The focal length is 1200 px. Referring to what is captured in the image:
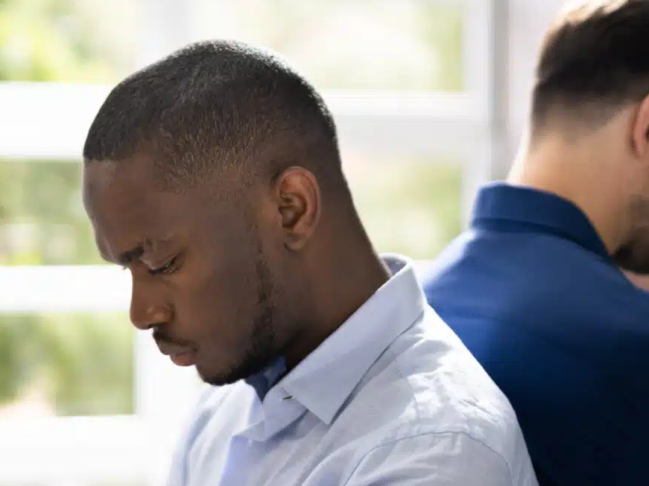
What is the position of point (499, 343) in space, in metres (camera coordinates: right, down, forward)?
(0.17, 0.10, 1.17)

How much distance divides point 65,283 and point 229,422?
214 cm

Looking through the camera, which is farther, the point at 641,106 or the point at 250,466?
the point at 641,106

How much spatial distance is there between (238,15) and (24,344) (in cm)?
109

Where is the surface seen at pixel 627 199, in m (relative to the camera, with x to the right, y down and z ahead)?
(0.35, -0.05, 1.36)

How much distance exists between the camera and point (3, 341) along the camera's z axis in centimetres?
328

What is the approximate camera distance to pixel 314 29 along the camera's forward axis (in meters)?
3.44

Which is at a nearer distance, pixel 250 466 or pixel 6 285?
pixel 250 466

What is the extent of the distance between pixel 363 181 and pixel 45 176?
2.95 feet

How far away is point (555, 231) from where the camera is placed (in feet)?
4.17

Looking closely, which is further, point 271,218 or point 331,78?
point 331,78

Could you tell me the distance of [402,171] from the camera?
352 centimetres

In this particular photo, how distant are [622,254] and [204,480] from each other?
0.57 metres

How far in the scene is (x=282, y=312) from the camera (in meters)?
1.01

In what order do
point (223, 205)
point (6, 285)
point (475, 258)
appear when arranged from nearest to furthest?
1. point (223, 205)
2. point (475, 258)
3. point (6, 285)

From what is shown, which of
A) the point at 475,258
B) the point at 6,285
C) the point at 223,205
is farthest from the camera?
the point at 6,285

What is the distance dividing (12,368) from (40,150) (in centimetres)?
60

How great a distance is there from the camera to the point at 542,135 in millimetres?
1397

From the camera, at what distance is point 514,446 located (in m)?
0.94

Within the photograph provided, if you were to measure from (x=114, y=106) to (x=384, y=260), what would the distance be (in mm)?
308

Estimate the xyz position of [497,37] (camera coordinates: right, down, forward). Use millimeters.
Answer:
(515, -612, 3561)

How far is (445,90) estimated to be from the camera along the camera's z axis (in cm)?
356

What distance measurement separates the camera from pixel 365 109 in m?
3.42
